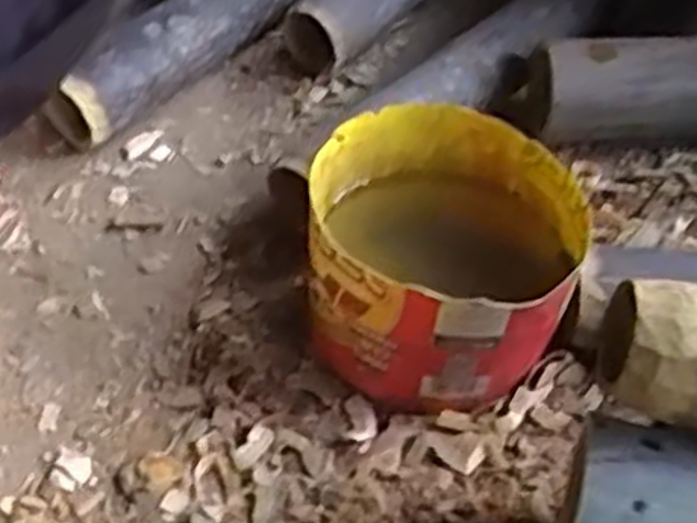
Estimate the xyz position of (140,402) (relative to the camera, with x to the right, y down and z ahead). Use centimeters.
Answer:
(-11.7, 7.9, 54.2)

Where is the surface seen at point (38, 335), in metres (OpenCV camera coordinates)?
(-0.186, 0.045, 0.579)

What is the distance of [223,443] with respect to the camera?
516 mm

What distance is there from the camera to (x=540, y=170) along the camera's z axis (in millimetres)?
548

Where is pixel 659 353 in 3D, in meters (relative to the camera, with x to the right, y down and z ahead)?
(0.124, 0.037, 0.384)

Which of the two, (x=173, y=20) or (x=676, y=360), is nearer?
(x=676, y=360)

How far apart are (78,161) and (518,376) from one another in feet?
1.153

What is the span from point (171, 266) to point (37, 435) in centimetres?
13.9

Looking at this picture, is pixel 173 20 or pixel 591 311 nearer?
pixel 591 311

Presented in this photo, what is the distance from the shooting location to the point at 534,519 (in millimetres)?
483

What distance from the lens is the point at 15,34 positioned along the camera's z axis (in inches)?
14.99

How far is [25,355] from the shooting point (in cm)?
56.8

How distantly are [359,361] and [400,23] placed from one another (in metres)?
0.347

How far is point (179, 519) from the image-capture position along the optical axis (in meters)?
0.490

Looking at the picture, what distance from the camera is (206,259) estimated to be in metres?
0.616

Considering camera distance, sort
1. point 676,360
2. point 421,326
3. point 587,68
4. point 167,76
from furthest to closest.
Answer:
point 167,76, point 587,68, point 421,326, point 676,360

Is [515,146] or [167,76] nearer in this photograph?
[515,146]

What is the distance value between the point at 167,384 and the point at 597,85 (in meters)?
0.333

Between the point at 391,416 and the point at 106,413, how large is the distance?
0.520 feet

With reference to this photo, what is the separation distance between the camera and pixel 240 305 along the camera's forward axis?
1.932ft

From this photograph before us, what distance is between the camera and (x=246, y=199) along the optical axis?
65.7cm

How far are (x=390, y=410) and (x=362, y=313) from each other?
0.069 metres

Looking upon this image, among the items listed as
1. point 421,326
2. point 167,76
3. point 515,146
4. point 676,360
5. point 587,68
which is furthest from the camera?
point 167,76
